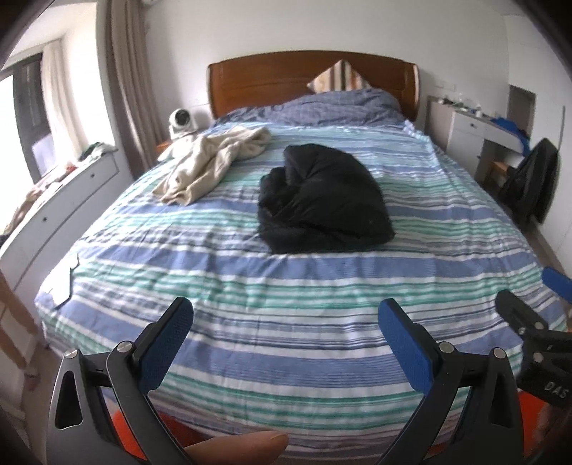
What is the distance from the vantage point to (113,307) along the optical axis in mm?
330

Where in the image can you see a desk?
(476,129)

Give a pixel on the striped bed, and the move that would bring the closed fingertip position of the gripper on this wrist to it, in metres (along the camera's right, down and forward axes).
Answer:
(286, 322), offset (0.003, 0.092, 0.183)

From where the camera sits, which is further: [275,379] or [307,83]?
[307,83]

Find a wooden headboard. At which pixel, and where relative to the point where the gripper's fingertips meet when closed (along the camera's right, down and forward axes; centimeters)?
(309, 75), offset (19.6, -132.7, 128.0)

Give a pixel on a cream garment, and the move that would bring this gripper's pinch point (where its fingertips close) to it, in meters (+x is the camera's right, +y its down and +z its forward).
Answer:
[211, 161], offset (-0.275, -0.320, 0.632)

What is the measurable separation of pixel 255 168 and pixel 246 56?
138.6cm

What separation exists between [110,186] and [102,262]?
168.9cm

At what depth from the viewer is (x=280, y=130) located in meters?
1.191

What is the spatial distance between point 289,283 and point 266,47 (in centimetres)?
195.1

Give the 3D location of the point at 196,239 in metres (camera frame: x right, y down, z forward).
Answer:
(-0.204, 0.005, 0.479)

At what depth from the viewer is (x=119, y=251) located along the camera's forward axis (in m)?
0.455

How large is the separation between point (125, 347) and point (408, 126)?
64.85 inches

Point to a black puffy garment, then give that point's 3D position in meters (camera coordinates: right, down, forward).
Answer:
(322, 200), at (0.070, -0.069, 0.407)

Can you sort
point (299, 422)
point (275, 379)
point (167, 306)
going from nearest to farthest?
point (299, 422) < point (275, 379) < point (167, 306)

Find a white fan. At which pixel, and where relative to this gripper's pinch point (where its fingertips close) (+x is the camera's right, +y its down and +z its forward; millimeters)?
[181, 123], offset (-984, -1113, 1598)

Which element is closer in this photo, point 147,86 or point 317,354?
point 317,354

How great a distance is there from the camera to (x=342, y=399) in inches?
8.32

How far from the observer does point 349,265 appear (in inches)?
15.42

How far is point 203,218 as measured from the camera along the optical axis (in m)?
0.541

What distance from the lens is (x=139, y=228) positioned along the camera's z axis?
0.522 meters

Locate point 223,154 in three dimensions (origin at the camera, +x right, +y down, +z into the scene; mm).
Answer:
(-228, -310, 760)

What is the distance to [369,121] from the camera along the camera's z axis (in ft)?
4.125
